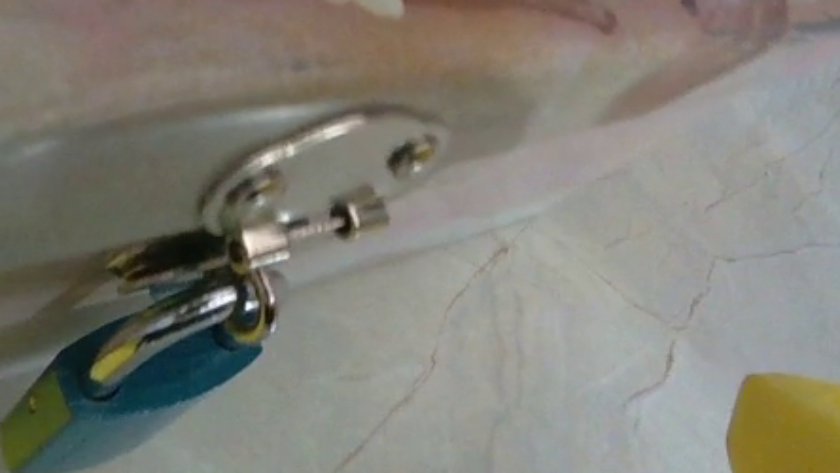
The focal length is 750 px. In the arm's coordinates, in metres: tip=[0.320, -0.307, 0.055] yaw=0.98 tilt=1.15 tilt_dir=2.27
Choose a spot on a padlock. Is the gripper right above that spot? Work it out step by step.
Padlock: pixel (125, 377)
Where the gripper would land: (237, 470)
Error right in the image ≈ -0.029 m
Error up in the image ≈ 0.001 m
Image right, in the arm's axes = (cos(yaw), sin(yaw)) = (cos(0.98), sin(0.98)) = (0.557, 0.830)
Image up, in the arm's axes = (-sin(yaw), cos(yaw)) = (-0.830, 0.557)
Move = error right × image right + error up × image up = -0.029 × (0.557, 0.830) + 0.001 × (-0.830, 0.557) = (-0.017, -0.024) m
New position = tip + move = (0.320, -0.307) + (-0.017, -0.024) = (0.303, -0.331) m
Distance to move = √((-0.017)² + (-0.024)²) = 0.029 m
Lined up (within 0.02 m)? 0.029 ≥ 0.02, so no
